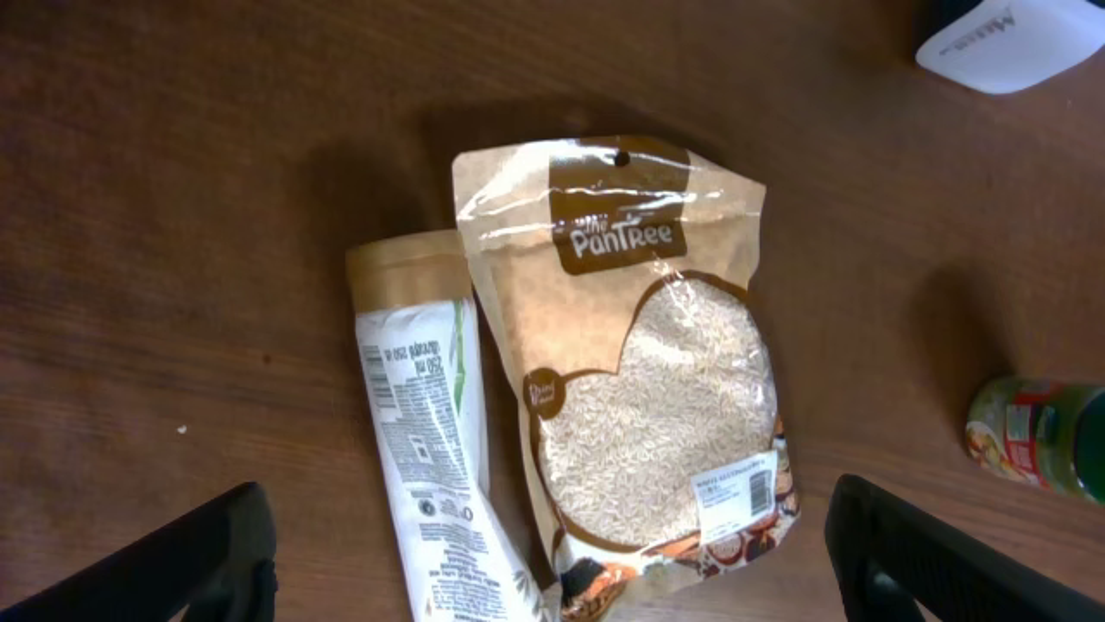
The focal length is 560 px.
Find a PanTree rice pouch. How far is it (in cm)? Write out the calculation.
Position in the image: (608, 223)
Edge pixels: (593, 139), (708, 575)
Size in pixels = √((708 - 593)² + (575 - 139)²) = 451 px
Physical size ≈ 22.2 cm
Depth = focal length · physical size / size in pixels = 560 · 22.2 / 451 = 27.6 cm
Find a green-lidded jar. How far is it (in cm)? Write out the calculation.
Position in the image: (1038, 417)
Edge pixels: (1033, 484), (1044, 381)
Size in pixels = √((1044 - 1033)² + (484 - 381)²) = 104 px
Physical size ≈ 6.1 cm
Depth = focal length · physical size / size in pixels = 560 · 6.1 / 104 = 32.8 cm
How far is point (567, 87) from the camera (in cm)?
28.2
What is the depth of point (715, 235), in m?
0.29
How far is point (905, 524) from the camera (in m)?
0.08
